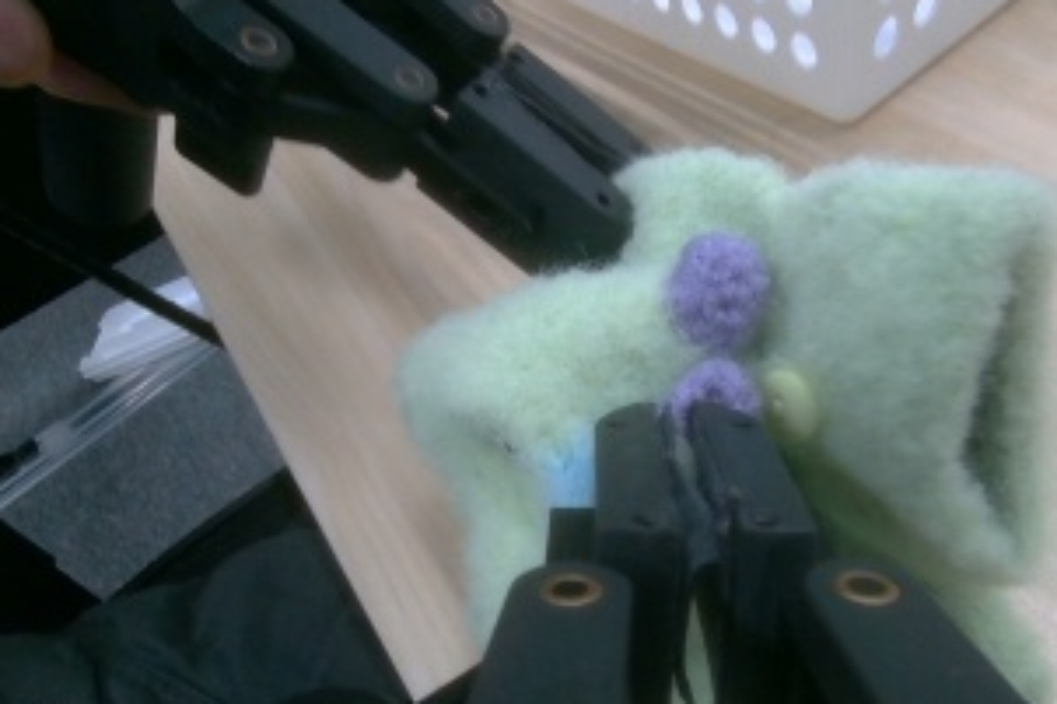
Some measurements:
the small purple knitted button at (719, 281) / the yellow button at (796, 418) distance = 21 millimetres
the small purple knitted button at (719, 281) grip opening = 13 millimetres
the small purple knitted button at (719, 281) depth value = 100 millimetres
